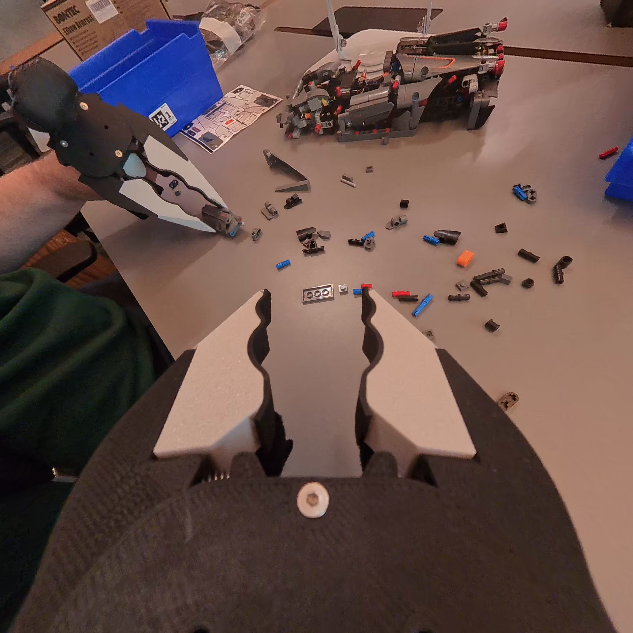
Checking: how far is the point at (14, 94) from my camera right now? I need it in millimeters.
That's 182 mm.
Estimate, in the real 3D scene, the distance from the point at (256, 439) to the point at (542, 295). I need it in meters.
They're about 0.248 m apart.
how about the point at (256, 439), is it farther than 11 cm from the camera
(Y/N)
N
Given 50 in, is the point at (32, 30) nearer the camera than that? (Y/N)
N
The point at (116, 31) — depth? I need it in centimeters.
74.4 cm, roughly.
